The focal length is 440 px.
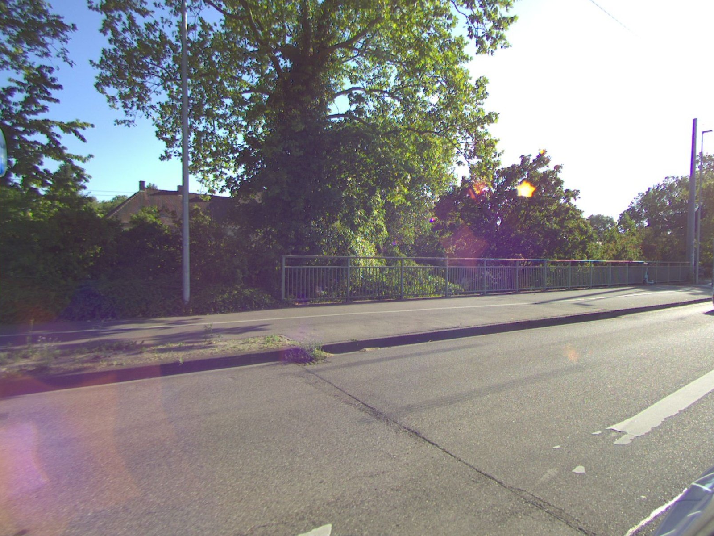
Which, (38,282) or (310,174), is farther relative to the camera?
(310,174)

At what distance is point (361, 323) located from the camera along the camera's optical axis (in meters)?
9.14

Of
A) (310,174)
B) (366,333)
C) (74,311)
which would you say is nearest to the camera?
(366,333)

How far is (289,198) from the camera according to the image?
40.9 feet

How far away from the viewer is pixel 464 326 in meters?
9.34

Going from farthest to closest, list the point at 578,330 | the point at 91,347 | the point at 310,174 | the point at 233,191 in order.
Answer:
the point at 233,191, the point at 310,174, the point at 578,330, the point at 91,347

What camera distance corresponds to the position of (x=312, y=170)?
1304 cm

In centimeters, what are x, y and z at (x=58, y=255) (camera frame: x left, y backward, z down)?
(686, -1008, -27)

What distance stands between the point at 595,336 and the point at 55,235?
11911 mm

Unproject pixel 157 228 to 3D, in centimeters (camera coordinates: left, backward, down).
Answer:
(525, -1156, -100)

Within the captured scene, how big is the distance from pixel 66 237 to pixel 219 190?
17.4 ft

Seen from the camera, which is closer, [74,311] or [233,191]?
[74,311]

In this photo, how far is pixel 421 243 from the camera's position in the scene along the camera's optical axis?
43.5 m

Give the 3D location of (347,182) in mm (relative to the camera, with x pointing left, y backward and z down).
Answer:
(300, -13624, -2553)

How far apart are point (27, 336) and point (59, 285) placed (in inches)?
93.5

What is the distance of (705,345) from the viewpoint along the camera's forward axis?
7.94 m

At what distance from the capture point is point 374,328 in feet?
28.5

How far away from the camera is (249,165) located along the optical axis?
46.0 feet

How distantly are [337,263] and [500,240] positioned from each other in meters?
21.2

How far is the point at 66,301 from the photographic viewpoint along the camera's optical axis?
9021mm

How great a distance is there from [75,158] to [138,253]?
5.86 metres

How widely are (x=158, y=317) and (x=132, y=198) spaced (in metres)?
49.7

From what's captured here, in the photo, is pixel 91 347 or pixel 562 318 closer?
pixel 91 347
